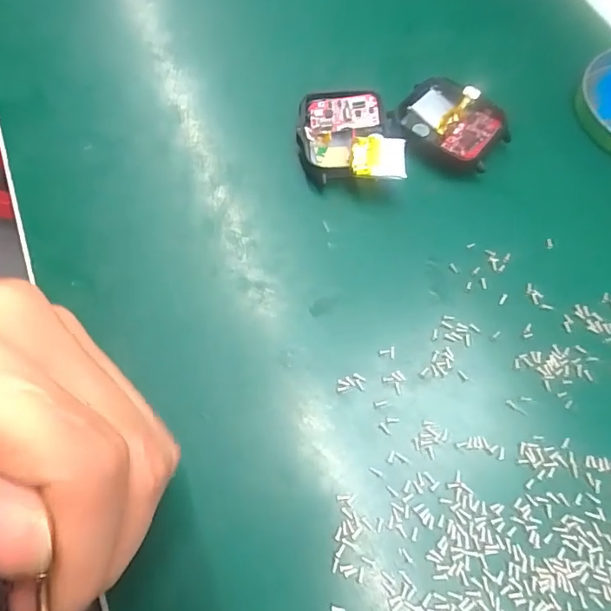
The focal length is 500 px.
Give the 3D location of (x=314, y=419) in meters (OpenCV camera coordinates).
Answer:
(0.003, 0.040, 0.172)

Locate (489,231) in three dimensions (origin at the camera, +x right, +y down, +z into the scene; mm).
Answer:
(75, -30, 202)

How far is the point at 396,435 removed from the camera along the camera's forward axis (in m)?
0.169

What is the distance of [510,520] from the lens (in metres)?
0.158

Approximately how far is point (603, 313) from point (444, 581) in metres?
0.113

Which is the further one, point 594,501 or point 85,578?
point 594,501

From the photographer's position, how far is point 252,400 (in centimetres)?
17.7

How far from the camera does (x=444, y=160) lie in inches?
8.29

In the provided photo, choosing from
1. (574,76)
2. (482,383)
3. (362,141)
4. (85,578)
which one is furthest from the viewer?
(574,76)

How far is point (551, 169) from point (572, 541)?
150 mm

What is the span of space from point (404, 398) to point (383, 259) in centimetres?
5.6

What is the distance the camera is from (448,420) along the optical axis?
0.171 m

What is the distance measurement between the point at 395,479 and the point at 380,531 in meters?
0.017

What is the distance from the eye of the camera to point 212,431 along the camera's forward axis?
17.1cm

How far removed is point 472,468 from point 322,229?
0.106m

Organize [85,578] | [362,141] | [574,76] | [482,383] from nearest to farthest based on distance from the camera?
[85,578] → [482,383] → [362,141] → [574,76]

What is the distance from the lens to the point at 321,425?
17.1 cm

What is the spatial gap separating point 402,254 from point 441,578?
114 mm

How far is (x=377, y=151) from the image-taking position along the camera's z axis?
200 millimetres

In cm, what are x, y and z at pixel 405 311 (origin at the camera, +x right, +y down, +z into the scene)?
(3.8, 0.2, 18.8)

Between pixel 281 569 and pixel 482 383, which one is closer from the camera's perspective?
pixel 281 569

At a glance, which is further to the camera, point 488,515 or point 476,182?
point 476,182

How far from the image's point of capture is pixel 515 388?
6.95 inches
